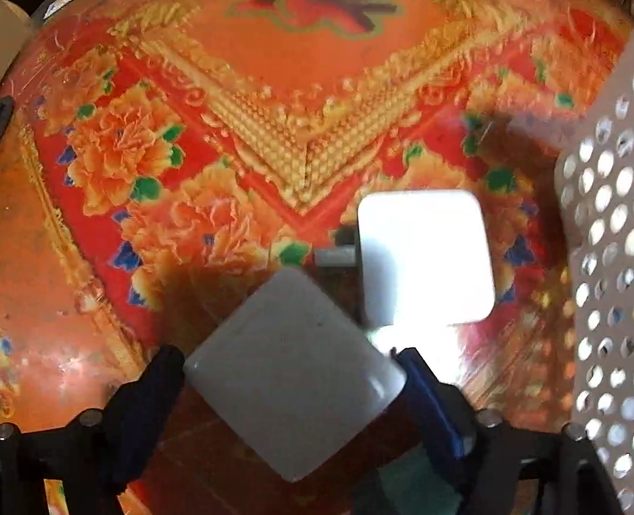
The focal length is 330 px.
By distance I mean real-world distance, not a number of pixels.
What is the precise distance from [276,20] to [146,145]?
5.18 inches

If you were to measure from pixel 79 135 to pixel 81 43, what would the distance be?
148 millimetres

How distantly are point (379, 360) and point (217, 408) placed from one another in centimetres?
5.5

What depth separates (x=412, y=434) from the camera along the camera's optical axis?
0.130 metres

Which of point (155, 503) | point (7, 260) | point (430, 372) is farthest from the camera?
point (7, 260)

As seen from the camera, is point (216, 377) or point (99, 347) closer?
point (216, 377)

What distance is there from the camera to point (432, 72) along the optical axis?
17.8 centimetres

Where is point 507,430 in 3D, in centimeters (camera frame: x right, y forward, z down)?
(5.1, 6.9, 4.5)

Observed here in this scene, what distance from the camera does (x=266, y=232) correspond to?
0.514ft

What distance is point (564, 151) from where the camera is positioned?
128 mm

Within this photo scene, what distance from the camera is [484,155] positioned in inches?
6.35

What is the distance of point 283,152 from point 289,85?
0.049m

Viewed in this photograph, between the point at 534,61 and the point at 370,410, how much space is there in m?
0.261

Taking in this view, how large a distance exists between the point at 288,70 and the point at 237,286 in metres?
0.134

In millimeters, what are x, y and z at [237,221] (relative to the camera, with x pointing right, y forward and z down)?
(-38, 159, -18)

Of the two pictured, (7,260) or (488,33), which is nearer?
(7,260)

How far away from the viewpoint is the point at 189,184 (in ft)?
0.545

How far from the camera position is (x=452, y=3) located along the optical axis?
0.657 feet

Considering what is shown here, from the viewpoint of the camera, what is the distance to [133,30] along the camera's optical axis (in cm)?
21.3

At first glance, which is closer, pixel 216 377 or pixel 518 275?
pixel 216 377

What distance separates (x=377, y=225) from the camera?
0.114 m

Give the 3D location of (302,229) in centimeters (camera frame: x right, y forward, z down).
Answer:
(-0.7, 15.6, -1.3)

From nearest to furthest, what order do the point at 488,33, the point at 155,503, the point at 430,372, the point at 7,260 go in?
the point at 430,372 → the point at 155,503 → the point at 7,260 → the point at 488,33
